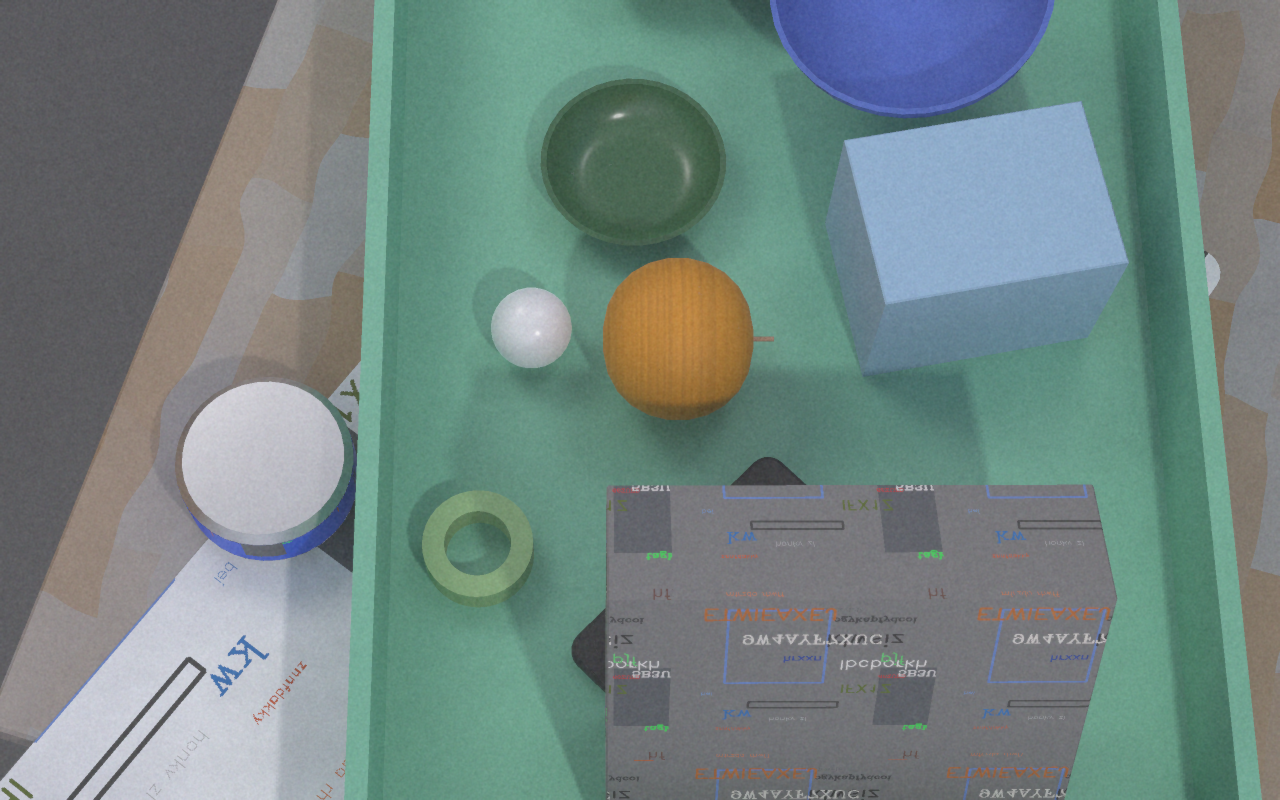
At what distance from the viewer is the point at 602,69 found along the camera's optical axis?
117.4 centimetres

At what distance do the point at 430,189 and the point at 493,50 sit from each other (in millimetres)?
87

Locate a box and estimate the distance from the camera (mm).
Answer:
[973, 238], 1040 mm

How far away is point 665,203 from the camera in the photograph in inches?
45.02

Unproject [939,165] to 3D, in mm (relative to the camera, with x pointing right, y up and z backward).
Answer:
(141, 111, -1053)

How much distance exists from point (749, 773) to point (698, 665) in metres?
0.082

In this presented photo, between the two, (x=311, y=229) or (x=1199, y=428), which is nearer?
(x=1199, y=428)

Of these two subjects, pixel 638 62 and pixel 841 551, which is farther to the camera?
pixel 638 62

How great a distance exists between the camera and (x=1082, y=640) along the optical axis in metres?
0.919

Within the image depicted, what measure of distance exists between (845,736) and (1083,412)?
0.242 meters

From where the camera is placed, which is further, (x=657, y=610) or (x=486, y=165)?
(x=486, y=165)

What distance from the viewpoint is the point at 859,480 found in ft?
3.600

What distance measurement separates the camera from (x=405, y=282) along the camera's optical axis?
113.0 cm

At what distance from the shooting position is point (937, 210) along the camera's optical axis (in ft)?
3.428

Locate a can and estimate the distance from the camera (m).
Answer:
(267, 468), 1.060 m

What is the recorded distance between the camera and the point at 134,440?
1.101 meters

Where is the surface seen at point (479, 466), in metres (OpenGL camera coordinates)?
(-0.079, -0.033, -1.096)

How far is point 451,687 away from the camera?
1057 mm

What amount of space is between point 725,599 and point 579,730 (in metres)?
0.183
